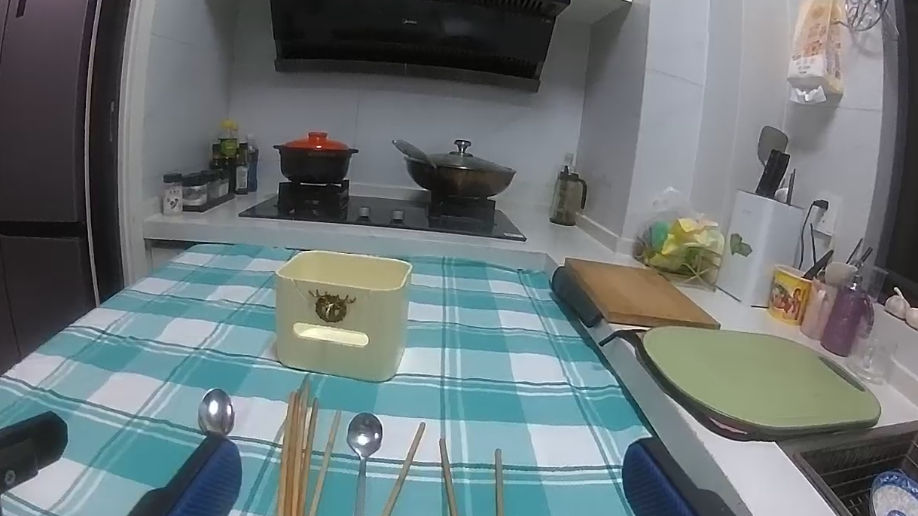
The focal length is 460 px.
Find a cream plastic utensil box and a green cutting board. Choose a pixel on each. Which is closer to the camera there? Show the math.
Cream plastic utensil box: pixel (339, 305), depth ≈ 53.9 cm
Green cutting board: pixel (766, 386), depth ≈ 47.5 cm
Compare the depths: 47.5 < 53.9
Closer to the camera: green cutting board
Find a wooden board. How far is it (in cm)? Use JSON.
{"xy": [632, 294], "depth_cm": 75.5}
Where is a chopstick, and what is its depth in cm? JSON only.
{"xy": [401, 475], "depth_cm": 41.2}
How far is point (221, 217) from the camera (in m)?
1.110
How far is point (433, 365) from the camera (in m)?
0.628
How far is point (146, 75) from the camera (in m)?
0.888
